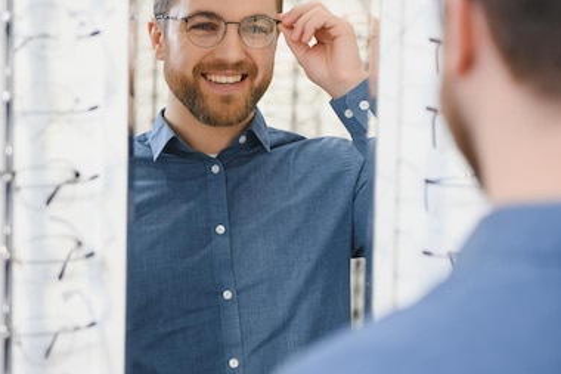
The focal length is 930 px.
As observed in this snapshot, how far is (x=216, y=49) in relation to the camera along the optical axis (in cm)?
109

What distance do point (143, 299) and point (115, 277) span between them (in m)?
0.06

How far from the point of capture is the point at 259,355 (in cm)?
110

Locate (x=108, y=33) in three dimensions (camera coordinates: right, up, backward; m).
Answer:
(-0.18, 0.16, -1.00)

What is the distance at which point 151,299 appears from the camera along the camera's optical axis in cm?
107

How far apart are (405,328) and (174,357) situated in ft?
2.23

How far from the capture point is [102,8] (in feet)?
3.28

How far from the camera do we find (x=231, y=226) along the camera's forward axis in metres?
1.11

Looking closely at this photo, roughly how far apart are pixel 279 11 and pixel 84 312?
15.8 inches

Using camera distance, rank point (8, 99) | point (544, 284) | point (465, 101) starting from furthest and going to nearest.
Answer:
point (8, 99), point (465, 101), point (544, 284)

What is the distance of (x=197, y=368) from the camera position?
109 cm

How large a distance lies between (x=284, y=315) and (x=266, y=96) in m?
0.26

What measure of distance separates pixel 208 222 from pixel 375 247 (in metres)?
0.20

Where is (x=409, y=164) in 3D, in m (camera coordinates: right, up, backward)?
(0.15, 0.02, -1.05)

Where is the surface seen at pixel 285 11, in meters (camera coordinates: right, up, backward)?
(0.01, 0.20, -1.06)

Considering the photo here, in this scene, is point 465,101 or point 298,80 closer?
point 465,101

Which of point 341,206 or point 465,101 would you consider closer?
point 465,101

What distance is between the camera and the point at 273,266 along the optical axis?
1.12 meters

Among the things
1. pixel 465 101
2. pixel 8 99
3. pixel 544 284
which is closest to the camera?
pixel 544 284

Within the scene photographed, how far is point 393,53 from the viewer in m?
1.04

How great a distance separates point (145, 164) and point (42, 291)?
0.59ft

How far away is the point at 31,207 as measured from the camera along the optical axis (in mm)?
1016
